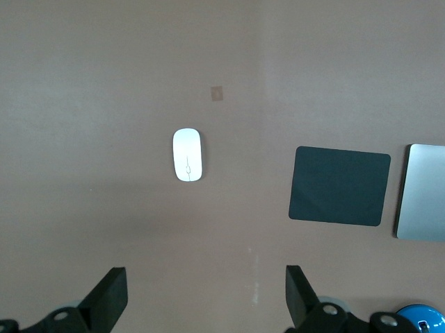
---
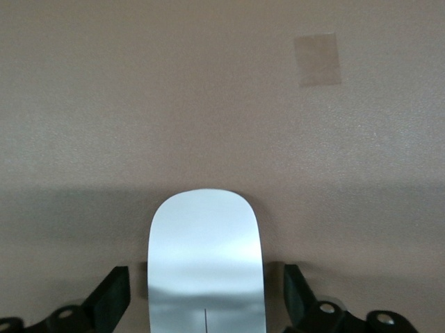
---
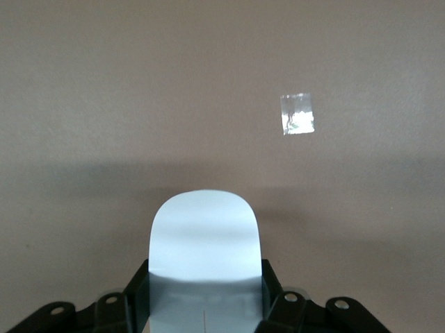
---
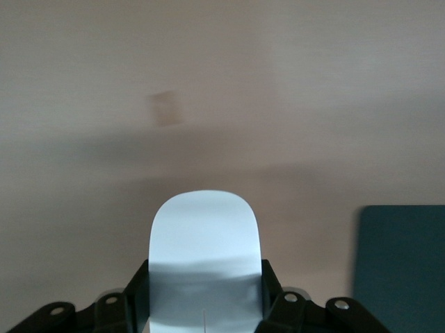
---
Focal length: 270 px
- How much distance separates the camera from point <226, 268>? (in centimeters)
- 14.0 centimeters
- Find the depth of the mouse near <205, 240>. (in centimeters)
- 14.2 centimeters
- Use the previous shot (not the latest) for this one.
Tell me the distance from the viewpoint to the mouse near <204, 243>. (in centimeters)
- 14.3 centimeters
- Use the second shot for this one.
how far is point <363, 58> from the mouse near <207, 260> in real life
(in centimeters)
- 13.9 centimeters
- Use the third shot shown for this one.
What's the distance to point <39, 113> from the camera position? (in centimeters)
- 21.9 centimeters
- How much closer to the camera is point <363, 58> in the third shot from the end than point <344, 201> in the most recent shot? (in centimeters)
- 10.8 centimeters
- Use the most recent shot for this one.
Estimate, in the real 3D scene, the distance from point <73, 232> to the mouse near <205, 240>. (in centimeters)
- 19.7 centimeters
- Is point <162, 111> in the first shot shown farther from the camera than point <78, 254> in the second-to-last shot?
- yes
